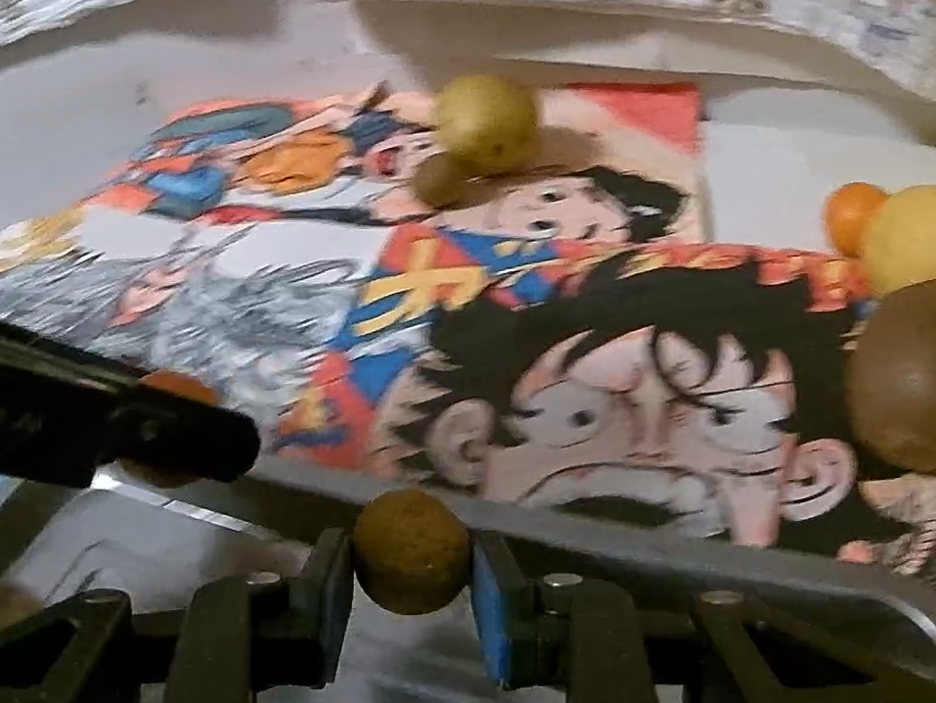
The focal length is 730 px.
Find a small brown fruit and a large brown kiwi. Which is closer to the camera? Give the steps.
Small brown fruit: pixel (411, 540), depth ≈ 14.0 cm
Large brown kiwi: pixel (932, 364), depth ≈ 17.2 cm
Compare the depths: 14.0 < 17.2
Closer: small brown fruit
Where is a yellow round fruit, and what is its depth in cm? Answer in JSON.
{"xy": [927, 231], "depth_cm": 20.6}
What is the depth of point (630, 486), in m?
0.209
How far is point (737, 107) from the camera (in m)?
0.385
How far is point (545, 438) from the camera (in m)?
0.231
